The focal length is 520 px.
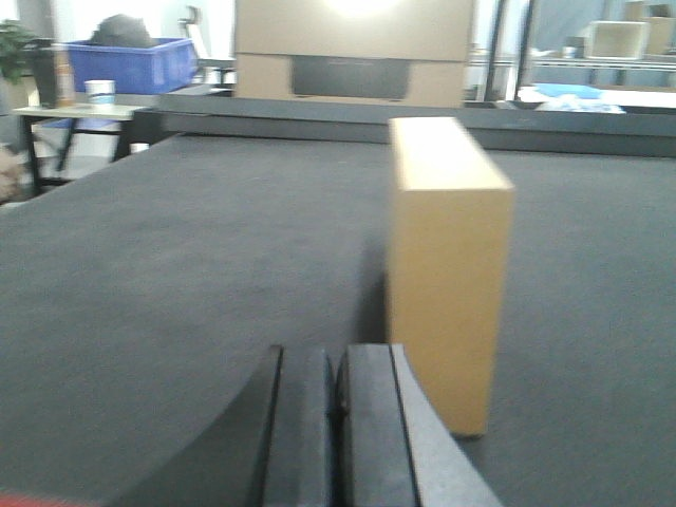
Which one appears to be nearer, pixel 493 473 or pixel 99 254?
pixel 493 473

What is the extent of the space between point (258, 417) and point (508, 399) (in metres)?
0.280

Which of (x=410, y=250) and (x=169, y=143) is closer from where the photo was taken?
(x=410, y=250)

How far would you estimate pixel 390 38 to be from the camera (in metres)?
0.984

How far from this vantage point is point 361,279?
1.585 feet

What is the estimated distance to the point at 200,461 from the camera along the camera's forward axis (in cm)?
8.0

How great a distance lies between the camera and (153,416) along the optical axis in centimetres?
31.2

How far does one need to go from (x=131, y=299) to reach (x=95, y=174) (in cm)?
43.8

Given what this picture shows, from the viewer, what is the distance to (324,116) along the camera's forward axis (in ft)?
3.350

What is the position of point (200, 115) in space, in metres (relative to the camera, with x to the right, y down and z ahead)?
(-0.256, -0.233, 1.055)

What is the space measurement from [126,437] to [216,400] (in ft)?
0.179

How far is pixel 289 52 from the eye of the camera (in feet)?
3.318

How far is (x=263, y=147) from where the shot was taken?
1000 millimetres

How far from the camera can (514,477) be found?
0.906 feet

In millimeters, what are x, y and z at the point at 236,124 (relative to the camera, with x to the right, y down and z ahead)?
(-183, -215, 1050)

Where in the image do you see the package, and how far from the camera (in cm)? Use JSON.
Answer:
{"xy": [450, 275], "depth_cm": 26.7}

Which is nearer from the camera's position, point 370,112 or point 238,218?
point 238,218

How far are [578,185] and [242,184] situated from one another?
0.506 m
